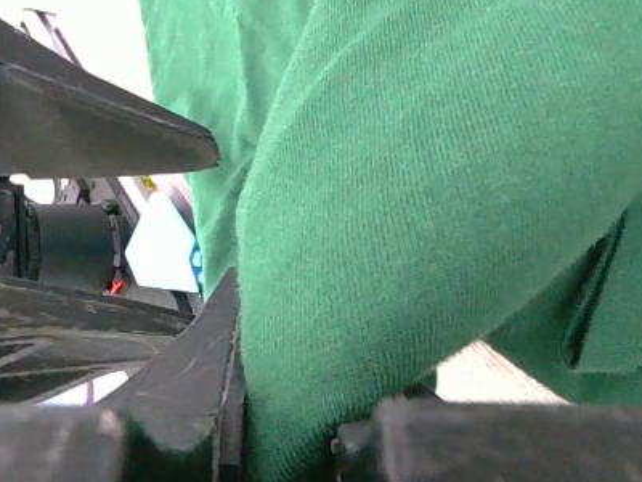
Depth order question: does the spot at column 76, row 365 come after the spot at column 246, row 137 going away from the camera?
a. Yes
b. No
b. No
What depth does the camera see the spot at column 193, row 130 at?
a. 5.0 inches
b. 7.3 inches
b. 7.3 inches
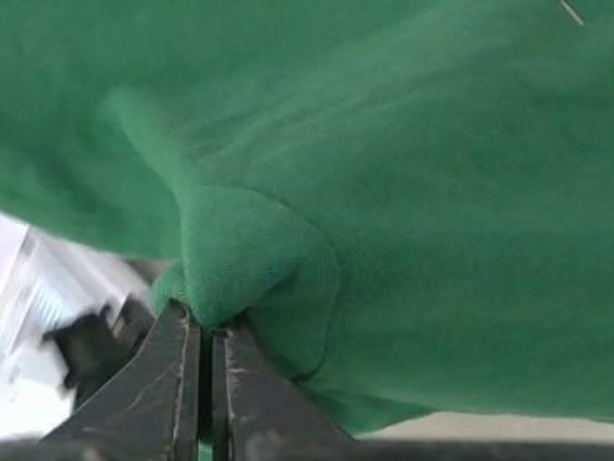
Depth order question: does the spot at column 297, row 323 come after the spot at column 4, row 416 going away from the camera?
a. Yes
b. No
b. No
What depth does the camera see the spot at column 342, row 284 at?
a. 6.4 inches
b. 3.2 inches
a. 6.4 inches
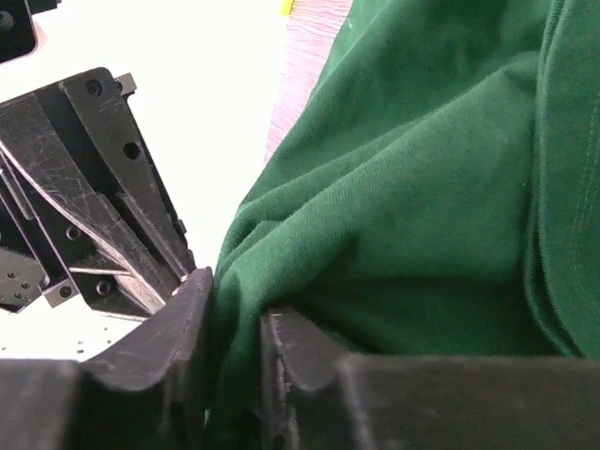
Depth order question: does the spot at column 471, row 227 come after the spot at column 134, row 263 going away from the camera?
a. Yes
b. No
b. No
What depth does the camera see the spot at column 585, row 179 at?
a. 1.7 inches
b. 1.1 inches
c. 4.4 inches
d. 2.8 inches
c. 4.4 inches
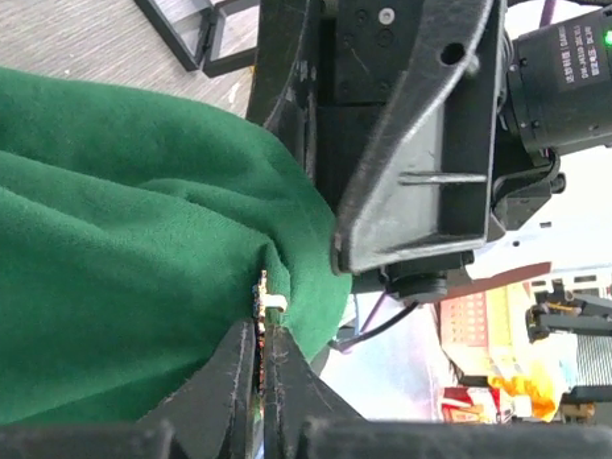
Depth order question: does the spot at column 404, row 46 come after the spot at column 389, row 191 going away from the camera?
a. No
b. Yes
b. Yes
What depth does the camera see the spot at column 581, row 161 at?
a. 13.9 inches
b. 22.1 inches
a. 13.9 inches
